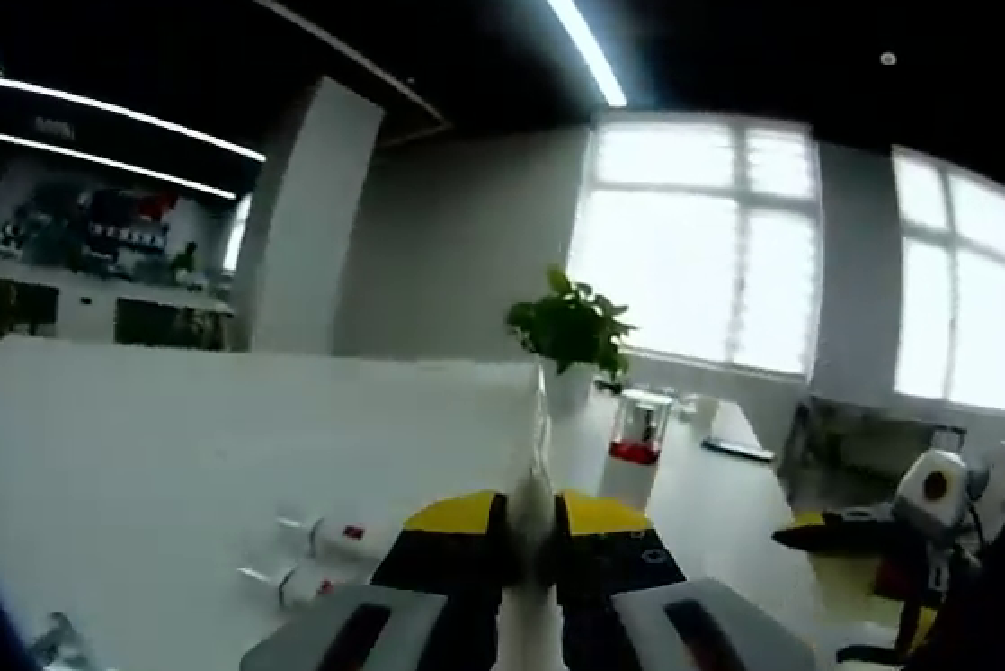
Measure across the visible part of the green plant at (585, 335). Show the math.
Actual size ~ 32.0 cm
Edge pixels: (527, 302), (626, 358)
Size in pixels = sqrt((626 - 527)**2 + (358 - 302)**2) = 114 px
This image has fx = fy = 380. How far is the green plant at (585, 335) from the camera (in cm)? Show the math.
Depth = focal length * actual size / size in pixels = 380 * 32.0 / 114 = 106.7 cm
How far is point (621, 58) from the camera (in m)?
2.13
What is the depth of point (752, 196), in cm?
212.1
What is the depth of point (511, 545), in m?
0.09
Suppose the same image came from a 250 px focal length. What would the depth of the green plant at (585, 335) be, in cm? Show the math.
Depth = focal length * actual size / size in pixels = 250 * 32.0 / 114 = 70.2 cm
